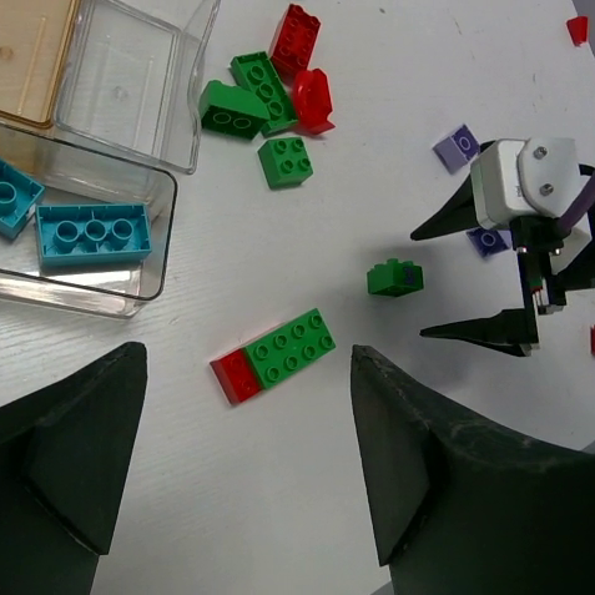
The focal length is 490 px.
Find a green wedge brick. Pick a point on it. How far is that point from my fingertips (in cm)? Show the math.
Where the fingertips would meet: at (246, 355), depth ≈ 14.9 cm
Green wedge brick: at (230, 111), depth ≈ 35.3 cm
Forward = object depth − fingertip depth = 35.3 − 14.9 = 20.4 cm
Right of the fingertips ≈ -1.9 cm
Down from the fingertips ≈ -15.3 cm
Straight-line distance = √(forward² + right² + down²) = √(20.4² + (-1.9)² + (-15.3)²) = 25.6 cm
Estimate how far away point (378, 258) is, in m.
0.418
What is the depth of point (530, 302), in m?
0.283
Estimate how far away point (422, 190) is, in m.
0.460
